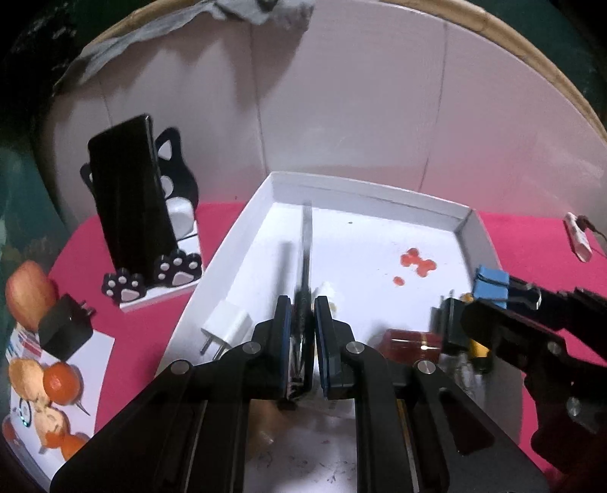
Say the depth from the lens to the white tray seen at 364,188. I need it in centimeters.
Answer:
roughly 25.0 cm
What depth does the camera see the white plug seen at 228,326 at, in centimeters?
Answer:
roughly 15.1 cm
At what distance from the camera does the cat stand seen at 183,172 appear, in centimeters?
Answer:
roughly 21.1 cm
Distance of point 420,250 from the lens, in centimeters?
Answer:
roughly 23.0 cm
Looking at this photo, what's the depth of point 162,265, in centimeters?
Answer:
roughly 16.8 cm
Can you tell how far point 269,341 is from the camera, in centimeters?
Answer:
roughly 8.4 cm
